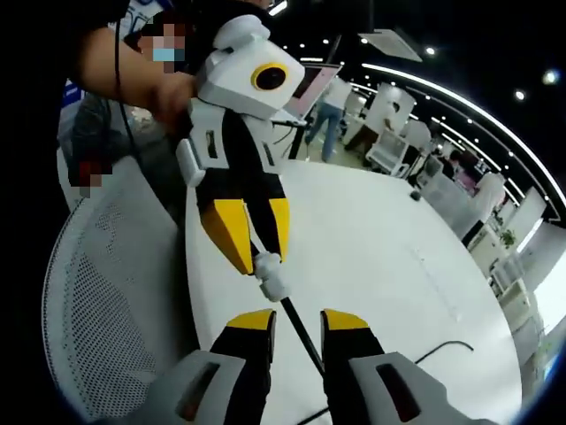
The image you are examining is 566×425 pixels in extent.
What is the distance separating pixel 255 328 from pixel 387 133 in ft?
8.961

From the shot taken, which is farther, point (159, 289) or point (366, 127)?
point (366, 127)

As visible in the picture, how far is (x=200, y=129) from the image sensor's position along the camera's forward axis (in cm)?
10.3

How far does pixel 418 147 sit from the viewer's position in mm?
2197

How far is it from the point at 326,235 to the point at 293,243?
0.091m

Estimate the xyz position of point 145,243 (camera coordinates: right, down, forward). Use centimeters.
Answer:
(-20.6, 3.3, 20.6)

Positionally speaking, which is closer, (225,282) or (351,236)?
(225,282)

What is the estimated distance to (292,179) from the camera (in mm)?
562

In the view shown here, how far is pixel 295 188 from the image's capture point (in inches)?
20.79

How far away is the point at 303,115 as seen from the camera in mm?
536

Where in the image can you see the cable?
[300, 330]

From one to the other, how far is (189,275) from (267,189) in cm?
21.2

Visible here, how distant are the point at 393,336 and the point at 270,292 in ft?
1.025

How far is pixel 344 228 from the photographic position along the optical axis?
0.460m

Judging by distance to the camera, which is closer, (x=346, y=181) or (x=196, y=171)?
(x=196, y=171)

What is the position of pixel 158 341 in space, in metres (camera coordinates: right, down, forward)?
(-0.165, 0.152, 0.152)

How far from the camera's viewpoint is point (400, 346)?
249 mm

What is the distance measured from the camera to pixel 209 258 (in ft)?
0.941

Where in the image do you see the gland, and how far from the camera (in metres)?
(270, 274), 0.113 metres
